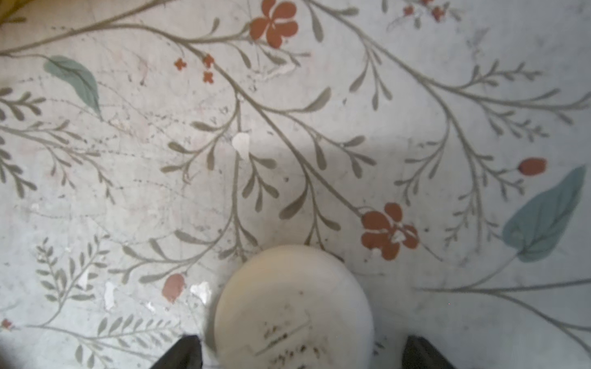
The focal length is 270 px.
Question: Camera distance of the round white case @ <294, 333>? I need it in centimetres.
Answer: 7.7 centimetres

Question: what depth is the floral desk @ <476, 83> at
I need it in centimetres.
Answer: 8.8 centimetres

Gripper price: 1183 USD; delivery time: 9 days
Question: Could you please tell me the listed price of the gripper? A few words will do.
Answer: 1183 USD

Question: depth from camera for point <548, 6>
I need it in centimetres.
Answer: 8.5 centimetres

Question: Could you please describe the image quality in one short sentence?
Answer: The image is somewhat blurry and softly focused.

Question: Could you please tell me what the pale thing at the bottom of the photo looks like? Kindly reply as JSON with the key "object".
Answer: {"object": "round white object, possibly a lid or case"}

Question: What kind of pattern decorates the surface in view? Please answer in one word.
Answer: Floral

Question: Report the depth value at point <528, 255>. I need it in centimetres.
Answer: 8.9 centimetres

